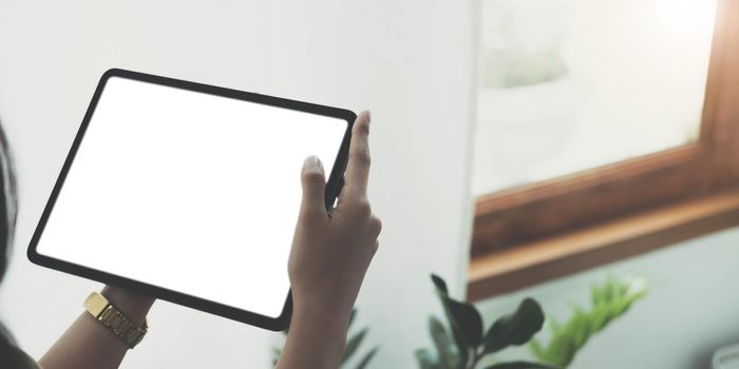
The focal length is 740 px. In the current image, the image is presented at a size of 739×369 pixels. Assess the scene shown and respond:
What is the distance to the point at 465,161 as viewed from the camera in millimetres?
1054

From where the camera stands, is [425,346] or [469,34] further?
[425,346]

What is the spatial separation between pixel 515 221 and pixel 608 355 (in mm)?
330

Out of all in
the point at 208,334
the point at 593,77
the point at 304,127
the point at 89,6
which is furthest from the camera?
the point at 593,77

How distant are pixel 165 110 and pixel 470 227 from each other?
1.89 feet

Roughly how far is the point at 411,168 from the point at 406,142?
0.04m

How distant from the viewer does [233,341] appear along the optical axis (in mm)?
1032

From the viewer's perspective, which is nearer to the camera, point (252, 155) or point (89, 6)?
point (252, 155)

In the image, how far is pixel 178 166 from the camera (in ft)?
2.13

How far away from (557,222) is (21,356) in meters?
0.95

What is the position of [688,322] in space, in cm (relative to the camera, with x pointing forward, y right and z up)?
(138, 60, -26)

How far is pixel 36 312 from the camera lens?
0.95m

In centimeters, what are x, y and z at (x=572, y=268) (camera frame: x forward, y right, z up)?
(125, 34, -14)

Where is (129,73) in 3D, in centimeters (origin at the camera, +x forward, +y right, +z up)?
(66, -22, 10)

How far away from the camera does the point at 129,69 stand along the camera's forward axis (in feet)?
2.86

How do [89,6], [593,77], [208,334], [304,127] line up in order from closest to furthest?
[304,127], [89,6], [208,334], [593,77]

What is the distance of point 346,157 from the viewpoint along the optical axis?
0.59m

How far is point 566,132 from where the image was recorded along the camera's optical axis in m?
1.22

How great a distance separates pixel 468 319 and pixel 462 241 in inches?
6.2

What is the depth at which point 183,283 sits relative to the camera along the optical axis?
2.01ft

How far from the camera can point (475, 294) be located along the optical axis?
1.18 m

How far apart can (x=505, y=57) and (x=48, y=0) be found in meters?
0.65

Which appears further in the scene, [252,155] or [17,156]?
[17,156]
